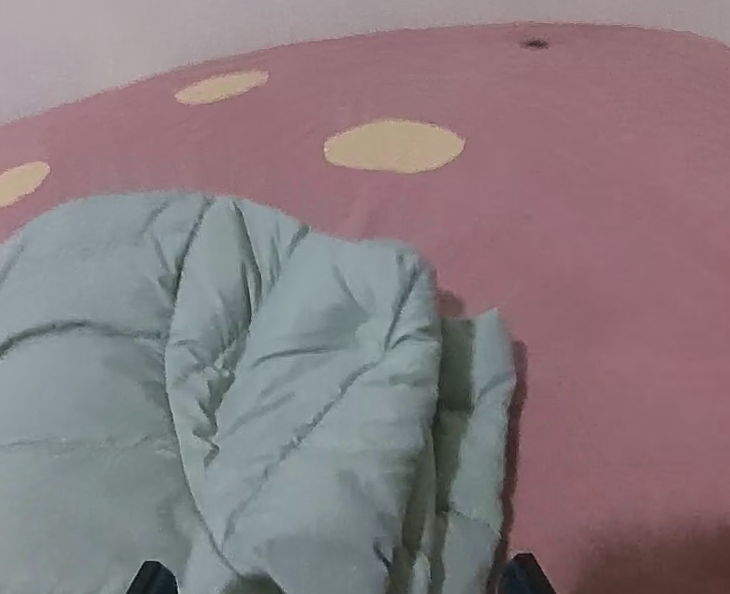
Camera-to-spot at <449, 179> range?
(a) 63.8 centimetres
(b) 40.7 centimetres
b
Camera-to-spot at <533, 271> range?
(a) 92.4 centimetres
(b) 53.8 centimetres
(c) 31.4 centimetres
c
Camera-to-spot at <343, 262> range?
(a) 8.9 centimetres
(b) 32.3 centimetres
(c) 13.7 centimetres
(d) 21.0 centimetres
d
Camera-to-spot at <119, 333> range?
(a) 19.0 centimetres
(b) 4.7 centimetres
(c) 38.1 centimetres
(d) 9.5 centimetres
a
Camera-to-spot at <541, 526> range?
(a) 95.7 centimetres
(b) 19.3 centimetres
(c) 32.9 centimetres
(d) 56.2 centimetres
b
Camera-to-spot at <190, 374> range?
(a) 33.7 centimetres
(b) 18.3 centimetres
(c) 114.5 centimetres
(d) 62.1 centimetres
b
